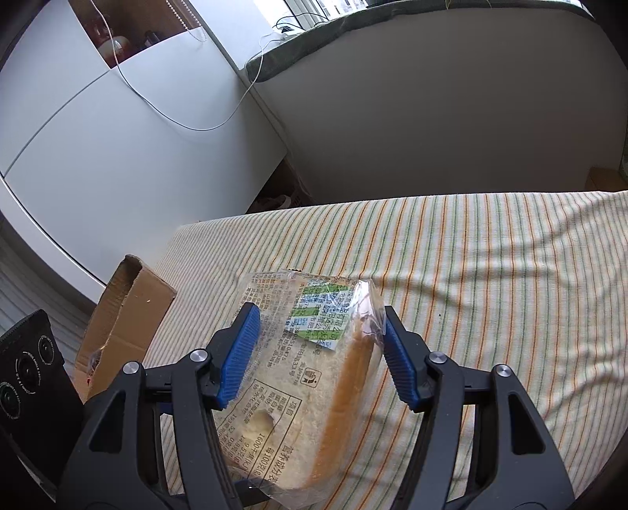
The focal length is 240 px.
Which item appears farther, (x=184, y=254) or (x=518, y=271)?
(x=184, y=254)

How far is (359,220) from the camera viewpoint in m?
0.216

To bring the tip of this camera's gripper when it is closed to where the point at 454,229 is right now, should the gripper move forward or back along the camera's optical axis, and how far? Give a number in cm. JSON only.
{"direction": "forward", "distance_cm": 3.4}

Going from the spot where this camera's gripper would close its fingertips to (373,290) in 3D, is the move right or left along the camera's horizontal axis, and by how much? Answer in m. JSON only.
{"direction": "right", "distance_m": 0.025}

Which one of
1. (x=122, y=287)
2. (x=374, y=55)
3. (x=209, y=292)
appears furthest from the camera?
(x=374, y=55)

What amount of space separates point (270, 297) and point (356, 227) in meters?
0.116

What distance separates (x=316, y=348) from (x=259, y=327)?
3.4cm

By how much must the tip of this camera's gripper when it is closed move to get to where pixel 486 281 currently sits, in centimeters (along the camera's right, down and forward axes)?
(11.2, -1.5, 0.0)

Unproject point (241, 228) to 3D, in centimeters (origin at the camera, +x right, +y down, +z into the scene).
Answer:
(-9.4, -2.5, 30.2)

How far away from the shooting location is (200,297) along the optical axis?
0.857 ft

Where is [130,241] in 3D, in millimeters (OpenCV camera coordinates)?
(-358, -14, 369)

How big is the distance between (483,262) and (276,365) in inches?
5.70

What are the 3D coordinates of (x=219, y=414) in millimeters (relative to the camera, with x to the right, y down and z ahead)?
(-46, 81, 91)

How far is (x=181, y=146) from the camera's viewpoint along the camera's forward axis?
446 millimetres

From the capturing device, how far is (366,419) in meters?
0.115

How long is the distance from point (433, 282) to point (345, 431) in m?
0.110

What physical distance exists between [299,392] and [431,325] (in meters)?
0.093

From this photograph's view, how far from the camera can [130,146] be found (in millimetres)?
345

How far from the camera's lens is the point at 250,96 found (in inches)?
23.26

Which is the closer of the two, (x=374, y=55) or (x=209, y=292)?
(x=209, y=292)

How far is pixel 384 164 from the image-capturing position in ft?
2.083

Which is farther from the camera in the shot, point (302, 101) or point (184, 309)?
point (302, 101)

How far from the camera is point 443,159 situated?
0.536m

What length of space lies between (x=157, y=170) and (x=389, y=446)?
0.555 meters

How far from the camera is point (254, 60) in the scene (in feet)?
1.602

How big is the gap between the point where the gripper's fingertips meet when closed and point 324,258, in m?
0.085

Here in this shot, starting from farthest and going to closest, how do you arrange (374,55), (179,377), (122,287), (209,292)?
(374,55) → (122,287) → (209,292) → (179,377)
